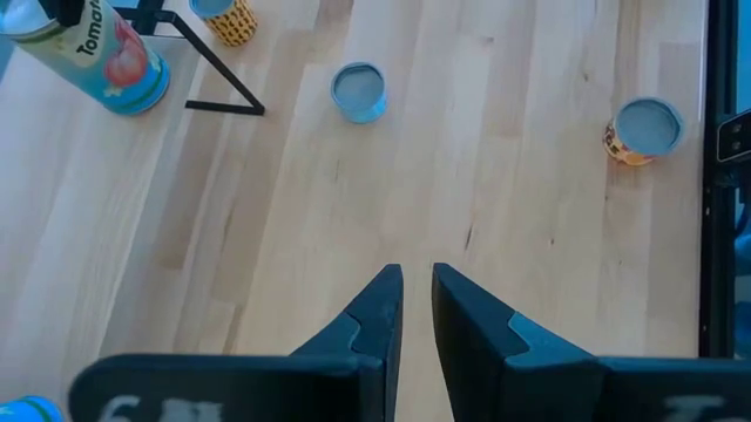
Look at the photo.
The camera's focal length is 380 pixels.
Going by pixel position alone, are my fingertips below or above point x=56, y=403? above
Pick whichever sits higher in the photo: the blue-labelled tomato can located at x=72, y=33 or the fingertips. the blue-labelled tomato can located at x=72, y=33
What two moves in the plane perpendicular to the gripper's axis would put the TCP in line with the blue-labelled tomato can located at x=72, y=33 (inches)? left 8.6 inches and up 3.3 inches
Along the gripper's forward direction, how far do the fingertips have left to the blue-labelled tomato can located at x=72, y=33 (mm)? 184 millimeters
